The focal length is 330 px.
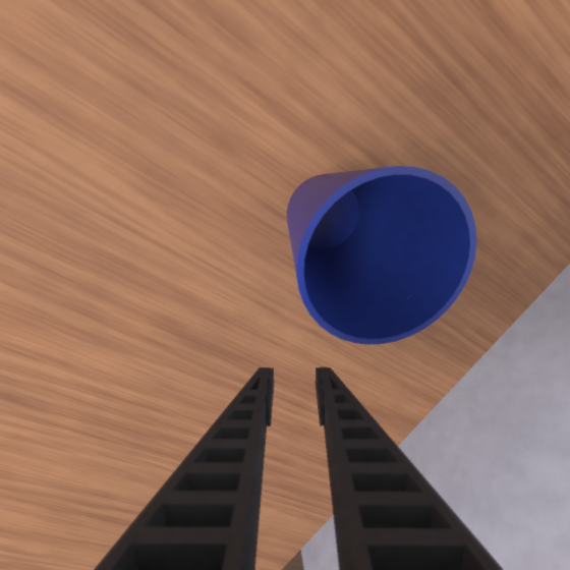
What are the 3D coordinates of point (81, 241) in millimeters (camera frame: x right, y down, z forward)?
(-136, -29, 223)

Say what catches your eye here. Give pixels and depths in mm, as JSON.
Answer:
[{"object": "cup", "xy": [380, 250], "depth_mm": 207}]

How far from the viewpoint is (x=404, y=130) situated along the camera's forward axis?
22.4 centimetres

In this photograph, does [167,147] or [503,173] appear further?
[503,173]

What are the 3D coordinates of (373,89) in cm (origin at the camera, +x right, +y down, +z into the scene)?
(5.6, -12.5, 21.2)

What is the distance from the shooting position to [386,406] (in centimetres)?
32.1

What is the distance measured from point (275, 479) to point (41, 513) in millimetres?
221

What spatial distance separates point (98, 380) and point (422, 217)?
0.865 feet

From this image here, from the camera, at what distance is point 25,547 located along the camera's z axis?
1.074ft

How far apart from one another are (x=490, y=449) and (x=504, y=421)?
0.05m

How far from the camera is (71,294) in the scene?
0.24 m

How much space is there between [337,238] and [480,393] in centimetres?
54.2

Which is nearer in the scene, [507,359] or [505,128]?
[505,128]

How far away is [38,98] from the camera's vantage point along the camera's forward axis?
0.19 m

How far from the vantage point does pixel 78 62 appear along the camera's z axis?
0.610 feet

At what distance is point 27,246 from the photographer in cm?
22.0

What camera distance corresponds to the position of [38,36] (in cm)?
17.9

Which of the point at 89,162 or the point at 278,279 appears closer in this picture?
the point at 89,162
